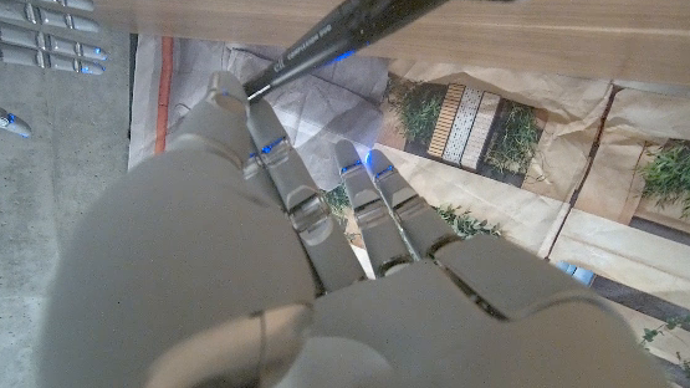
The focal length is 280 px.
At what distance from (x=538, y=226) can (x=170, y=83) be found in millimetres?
917

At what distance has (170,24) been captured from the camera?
614mm

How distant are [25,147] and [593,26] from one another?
3.600 ft

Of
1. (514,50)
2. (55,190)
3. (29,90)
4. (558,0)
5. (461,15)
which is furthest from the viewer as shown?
(55,190)

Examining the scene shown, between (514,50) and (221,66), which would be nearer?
(514,50)

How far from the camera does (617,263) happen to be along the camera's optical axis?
1.394ft

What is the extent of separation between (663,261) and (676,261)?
14 mm

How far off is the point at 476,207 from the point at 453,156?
0.306 ft

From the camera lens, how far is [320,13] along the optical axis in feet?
1.312

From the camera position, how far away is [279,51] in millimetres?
629

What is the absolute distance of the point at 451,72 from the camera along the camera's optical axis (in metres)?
0.502

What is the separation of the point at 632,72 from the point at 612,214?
0.183 m

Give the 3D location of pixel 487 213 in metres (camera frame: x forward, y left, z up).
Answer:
(0.484, -0.250, -0.032)

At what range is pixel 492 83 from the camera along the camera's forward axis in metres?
0.482

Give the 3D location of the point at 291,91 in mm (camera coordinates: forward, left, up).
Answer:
(636, 119, 208)

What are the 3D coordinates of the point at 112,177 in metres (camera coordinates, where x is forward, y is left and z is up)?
(0.866, 0.719, 0.045)

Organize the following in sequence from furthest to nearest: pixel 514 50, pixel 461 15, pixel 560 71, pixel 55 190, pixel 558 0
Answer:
pixel 55 190
pixel 560 71
pixel 514 50
pixel 461 15
pixel 558 0

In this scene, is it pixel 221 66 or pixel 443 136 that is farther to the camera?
pixel 221 66

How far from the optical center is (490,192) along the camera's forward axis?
0.482 metres

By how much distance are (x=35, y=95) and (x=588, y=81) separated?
114.5cm

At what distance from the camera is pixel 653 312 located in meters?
0.416

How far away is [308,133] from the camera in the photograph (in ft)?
2.122

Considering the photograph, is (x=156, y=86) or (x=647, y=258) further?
(x=156, y=86)
